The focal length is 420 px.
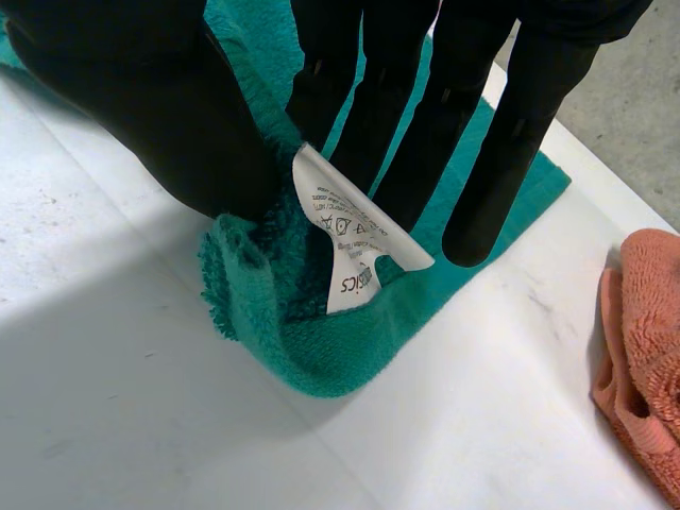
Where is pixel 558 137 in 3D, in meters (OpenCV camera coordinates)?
(0.254, -0.130, 0.476)

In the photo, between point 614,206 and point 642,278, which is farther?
point 614,206

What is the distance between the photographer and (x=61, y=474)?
0.092m

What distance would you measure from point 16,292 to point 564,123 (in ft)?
1.934

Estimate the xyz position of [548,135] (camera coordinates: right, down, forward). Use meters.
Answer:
(0.235, -0.128, 0.460)

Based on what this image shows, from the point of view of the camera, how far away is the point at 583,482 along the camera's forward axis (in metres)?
0.169

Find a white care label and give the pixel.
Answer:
[351,249]

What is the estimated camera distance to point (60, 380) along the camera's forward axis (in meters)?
0.102

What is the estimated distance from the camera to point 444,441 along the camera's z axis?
0.484 feet

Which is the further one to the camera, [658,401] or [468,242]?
[658,401]

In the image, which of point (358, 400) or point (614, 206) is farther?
point (614, 206)

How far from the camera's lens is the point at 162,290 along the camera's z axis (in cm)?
12.5

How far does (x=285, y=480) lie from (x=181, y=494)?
28mm

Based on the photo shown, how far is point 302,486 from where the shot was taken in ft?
0.379

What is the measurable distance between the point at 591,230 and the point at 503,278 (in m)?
0.164

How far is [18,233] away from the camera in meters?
0.115

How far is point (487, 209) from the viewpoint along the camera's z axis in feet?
0.388

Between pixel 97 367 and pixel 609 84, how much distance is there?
58.2cm
